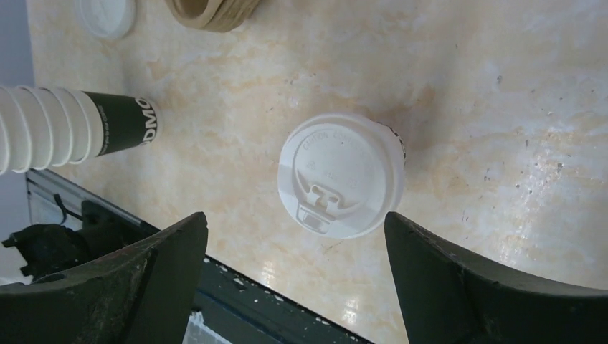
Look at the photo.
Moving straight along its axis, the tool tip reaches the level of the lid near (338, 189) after 4.4 cm.
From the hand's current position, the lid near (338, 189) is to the right.
